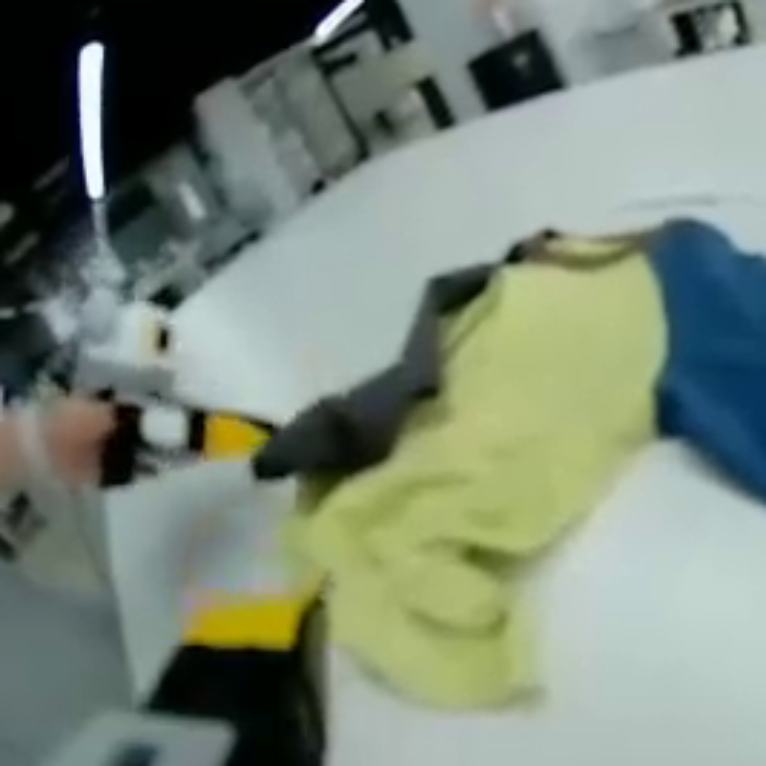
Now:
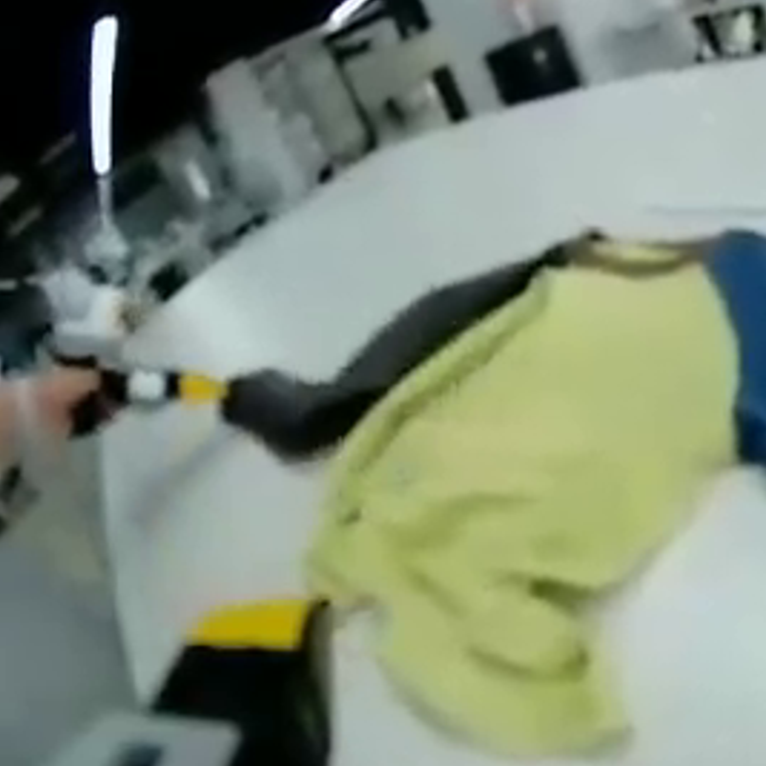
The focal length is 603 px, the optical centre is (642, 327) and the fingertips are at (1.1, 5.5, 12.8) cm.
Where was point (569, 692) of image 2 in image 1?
[488, 650]
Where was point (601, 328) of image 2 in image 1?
[546, 319]
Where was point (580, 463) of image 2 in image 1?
[514, 444]
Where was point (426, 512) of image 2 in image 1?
[376, 494]
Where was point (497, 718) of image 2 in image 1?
[428, 675]
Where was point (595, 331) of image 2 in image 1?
[540, 322]
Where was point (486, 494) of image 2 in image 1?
[428, 476]
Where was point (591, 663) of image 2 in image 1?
[510, 623]
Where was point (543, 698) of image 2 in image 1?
[467, 656]
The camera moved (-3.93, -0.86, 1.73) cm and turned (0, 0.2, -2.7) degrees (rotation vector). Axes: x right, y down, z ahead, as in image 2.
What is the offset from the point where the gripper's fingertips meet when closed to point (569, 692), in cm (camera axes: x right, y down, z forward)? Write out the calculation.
In image 1: (488, 650)
Lens distortion: too large to triangulate
Estimated depth ≈ 19.1 cm
Right of the camera ≈ -2.7 cm
Down from the camera ≈ 13.4 cm
Offset = (right, down, depth) − fingertips = (-2.7, 13.4, 19.1) − (1.1, 5.5, 12.8) = (-3.8, 7.9, 6.3) cm
Would closing now pinch that exact spot? no
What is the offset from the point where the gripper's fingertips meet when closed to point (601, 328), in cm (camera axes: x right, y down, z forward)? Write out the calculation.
In image 1: (546, 319)
Lens distortion: small
Corrected for the turn = (546, 319) rotated by (0, -0.2, 2.7) degrees = (544, 314)
Parallax in x = 544 − 601 = -57 px
Pixels from centre = 544 − 642 = -98 px
Depth = (focal length × move right − pixels from centre × move ahead) ÷ parallax = (603 × (-3.93) − (-98) × 1.73) ÷ (-57) = (-2369.79 − (-169.54)) ÷ (-57) = -2200.25 ÷ (-57) = 38.6 cm
Right of the camera = (x − centre x) × depth ÷ focal length = (601 − 642) × 38.6 ÷ 603 = -2.6 cm
Down from the camera = (y − centre y) × depth ÷ focal length = (328 − 327) × 38.6 ÷ 603 = 0.1 cm
Offset = (right, down, depth) − fingertips = (-2.6, 0.1, 38.6) − (1.1, 5.5, 12.8) = (-3.7, -5.4, 25.8) cm
Would closing now pinch that exact spot? no
